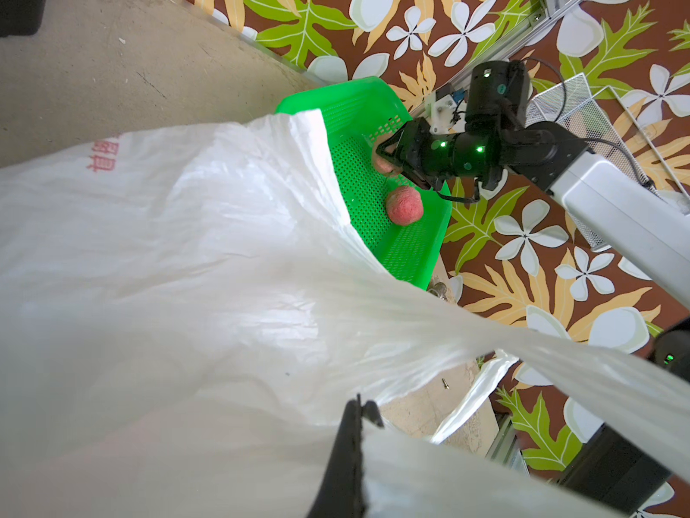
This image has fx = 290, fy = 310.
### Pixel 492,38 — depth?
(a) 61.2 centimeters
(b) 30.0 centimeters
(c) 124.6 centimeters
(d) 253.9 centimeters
a

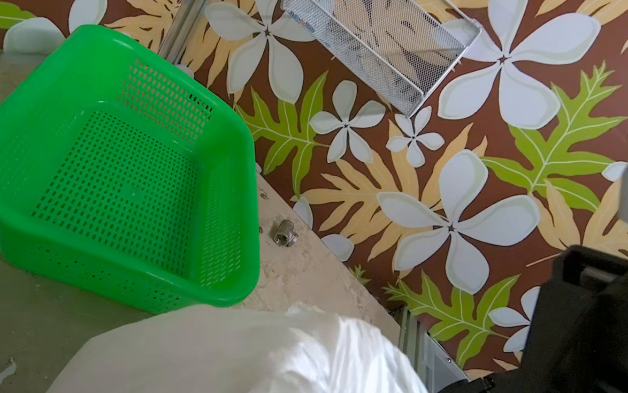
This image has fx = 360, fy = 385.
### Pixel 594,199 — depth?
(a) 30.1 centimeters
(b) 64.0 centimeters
b

